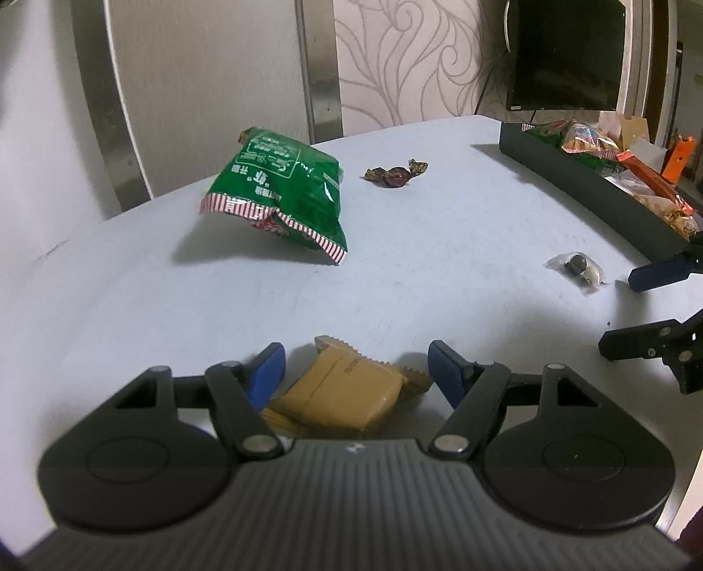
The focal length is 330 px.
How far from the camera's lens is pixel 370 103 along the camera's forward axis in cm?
58.1

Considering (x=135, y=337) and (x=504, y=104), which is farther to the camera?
(x=504, y=104)

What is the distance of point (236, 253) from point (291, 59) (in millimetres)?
351

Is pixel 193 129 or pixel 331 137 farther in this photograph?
pixel 331 137

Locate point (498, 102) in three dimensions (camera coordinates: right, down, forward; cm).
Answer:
(38.2, -46.0, 73.4)

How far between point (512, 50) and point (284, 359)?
0.803 meters

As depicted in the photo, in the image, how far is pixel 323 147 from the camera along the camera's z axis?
0.424 m

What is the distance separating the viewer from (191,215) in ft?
0.997

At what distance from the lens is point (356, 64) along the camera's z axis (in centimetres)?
51.7

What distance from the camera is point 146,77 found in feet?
1.047

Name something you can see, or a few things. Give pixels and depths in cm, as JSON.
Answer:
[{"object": "green chip bag", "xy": [281, 193], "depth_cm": 20.9}, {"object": "dark wrapped candy", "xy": [396, 175], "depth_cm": 31.1}, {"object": "tan snack packet", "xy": [347, 402], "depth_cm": 11.5}, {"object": "dark monitor", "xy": [567, 53], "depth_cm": 64.2}]

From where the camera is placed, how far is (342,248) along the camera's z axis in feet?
0.753

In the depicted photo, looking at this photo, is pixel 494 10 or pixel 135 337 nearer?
pixel 135 337

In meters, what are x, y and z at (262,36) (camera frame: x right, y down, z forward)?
(-0.137, -0.344, 0.370)

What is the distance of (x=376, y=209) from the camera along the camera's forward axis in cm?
28.5

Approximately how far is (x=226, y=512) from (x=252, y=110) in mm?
506

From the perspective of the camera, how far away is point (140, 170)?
386mm

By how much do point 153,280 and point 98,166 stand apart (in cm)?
34.3
